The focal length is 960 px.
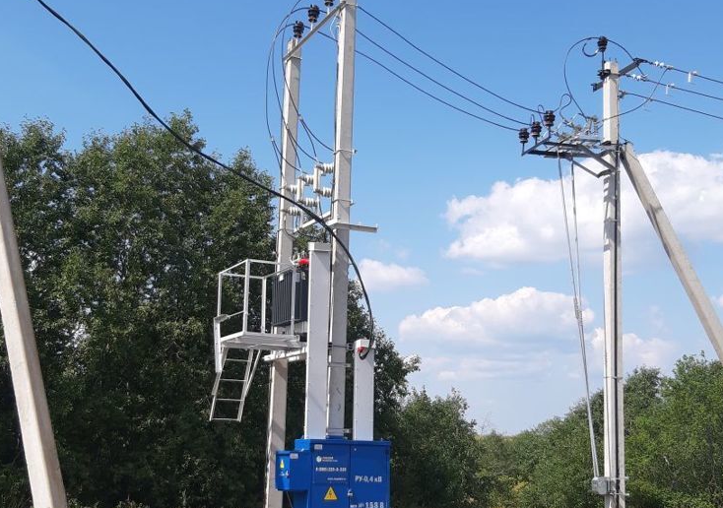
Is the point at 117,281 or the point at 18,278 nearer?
the point at 18,278

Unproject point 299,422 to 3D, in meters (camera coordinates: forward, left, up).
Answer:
(24.16, 1.57, -4.30)

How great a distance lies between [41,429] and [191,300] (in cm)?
1502

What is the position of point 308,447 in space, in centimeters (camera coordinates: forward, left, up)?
(1060, 59, -216)

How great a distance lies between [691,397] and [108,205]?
72.8ft

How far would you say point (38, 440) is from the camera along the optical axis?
7689mm

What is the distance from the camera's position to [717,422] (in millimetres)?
32667

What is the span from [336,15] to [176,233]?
12.1 meters

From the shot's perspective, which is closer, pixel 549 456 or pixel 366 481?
pixel 366 481

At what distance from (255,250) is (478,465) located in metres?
11.0

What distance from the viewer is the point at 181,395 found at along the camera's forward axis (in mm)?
22512

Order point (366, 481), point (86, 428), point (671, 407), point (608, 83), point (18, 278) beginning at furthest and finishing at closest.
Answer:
1. point (671, 407)
2. point (86, 428)
3. point (608, 83)
4. point (366, 481)
5. point (18, 278)

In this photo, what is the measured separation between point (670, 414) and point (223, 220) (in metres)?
19.6

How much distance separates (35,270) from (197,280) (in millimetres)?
3708

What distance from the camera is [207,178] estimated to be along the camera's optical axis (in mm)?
24540

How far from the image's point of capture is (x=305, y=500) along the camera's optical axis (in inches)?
413

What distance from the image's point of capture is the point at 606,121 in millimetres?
13328

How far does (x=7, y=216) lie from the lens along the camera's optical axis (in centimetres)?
841

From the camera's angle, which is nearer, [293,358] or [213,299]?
[293,358]

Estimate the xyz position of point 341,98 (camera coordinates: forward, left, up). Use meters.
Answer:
(11.80, 0.25, 1.90)

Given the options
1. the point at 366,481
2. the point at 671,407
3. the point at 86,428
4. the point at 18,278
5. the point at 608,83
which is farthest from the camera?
the point at 671,407

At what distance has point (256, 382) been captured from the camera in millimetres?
23414

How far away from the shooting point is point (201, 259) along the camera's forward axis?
23028 mm
